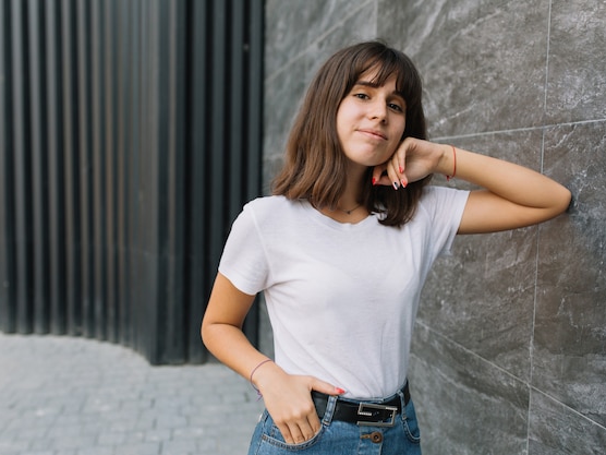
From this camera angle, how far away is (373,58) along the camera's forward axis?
154 cm

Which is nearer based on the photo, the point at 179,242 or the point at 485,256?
the point at 485,256

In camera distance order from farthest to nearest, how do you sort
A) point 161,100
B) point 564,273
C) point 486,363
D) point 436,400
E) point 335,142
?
1. point 161,100
2. point 436,400
3. point 486,363
4. point 564,273
5. point 335,142

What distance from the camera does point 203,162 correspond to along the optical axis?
5.49 metres

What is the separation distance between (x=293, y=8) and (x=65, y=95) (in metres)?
2.88

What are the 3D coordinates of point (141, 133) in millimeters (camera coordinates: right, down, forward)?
(-1581, -915, 5792)

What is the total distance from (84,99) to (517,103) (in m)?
5.28

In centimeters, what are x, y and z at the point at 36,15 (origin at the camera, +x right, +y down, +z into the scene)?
(-281, -223, 624)

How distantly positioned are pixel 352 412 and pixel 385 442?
130mm

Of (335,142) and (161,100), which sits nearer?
(335,142)

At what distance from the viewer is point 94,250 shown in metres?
6.44

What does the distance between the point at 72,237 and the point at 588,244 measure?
5756 mm

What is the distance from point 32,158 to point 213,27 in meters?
2.55

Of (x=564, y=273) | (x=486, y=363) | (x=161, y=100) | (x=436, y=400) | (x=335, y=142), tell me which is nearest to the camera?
(x=335, y=142)

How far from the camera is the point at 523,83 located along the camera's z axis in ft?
6.78

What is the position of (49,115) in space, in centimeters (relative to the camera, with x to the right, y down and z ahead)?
(-272, -121, 637)

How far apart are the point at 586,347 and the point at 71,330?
5799 millimetres

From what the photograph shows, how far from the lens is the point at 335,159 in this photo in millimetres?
1557

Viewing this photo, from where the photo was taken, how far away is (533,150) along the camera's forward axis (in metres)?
2.01

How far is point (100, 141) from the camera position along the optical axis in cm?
628

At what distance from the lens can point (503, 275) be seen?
7.25ft

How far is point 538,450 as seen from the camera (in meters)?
2.02

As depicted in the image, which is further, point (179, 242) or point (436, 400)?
point (179, 242)
